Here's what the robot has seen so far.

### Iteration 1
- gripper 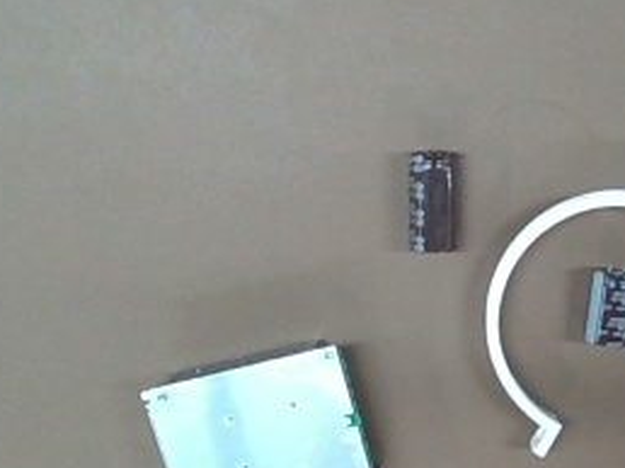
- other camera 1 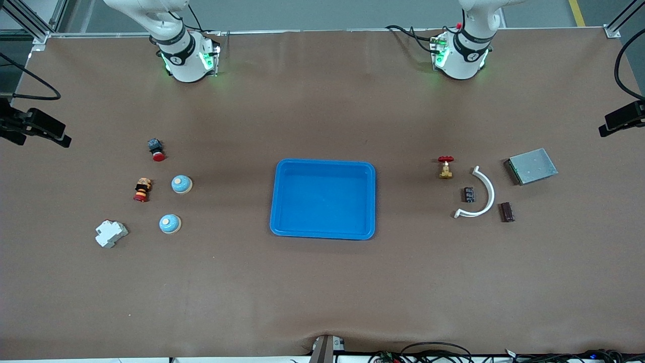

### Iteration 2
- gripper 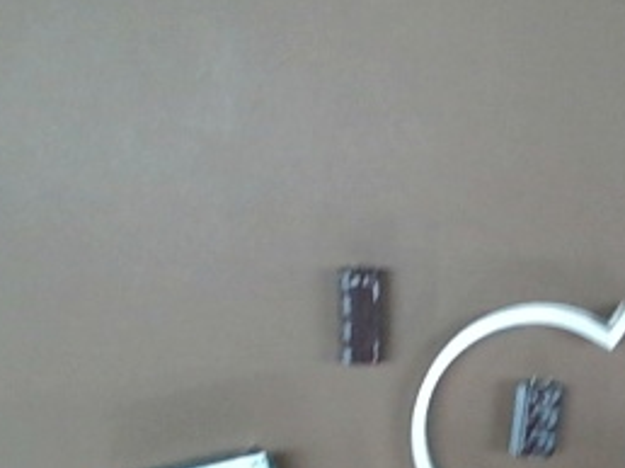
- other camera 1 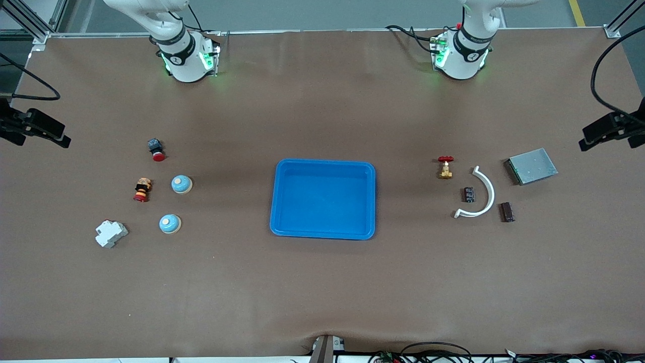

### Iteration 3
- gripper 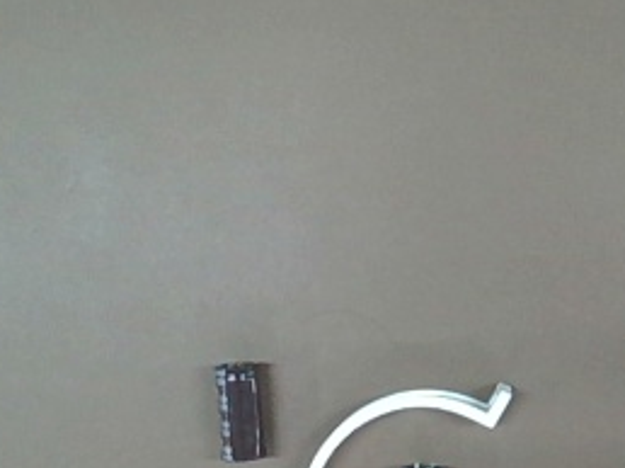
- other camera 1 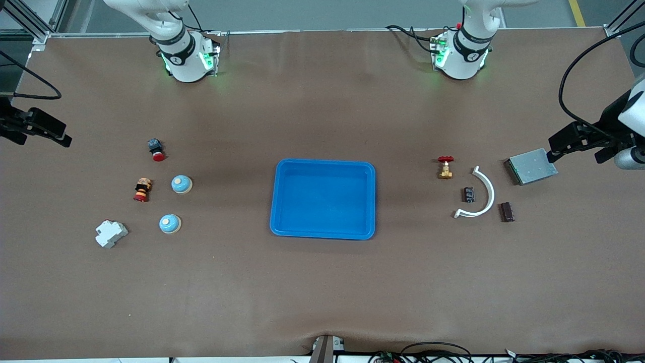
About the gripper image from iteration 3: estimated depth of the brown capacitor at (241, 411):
60 cm
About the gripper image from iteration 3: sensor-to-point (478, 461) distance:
60 cm
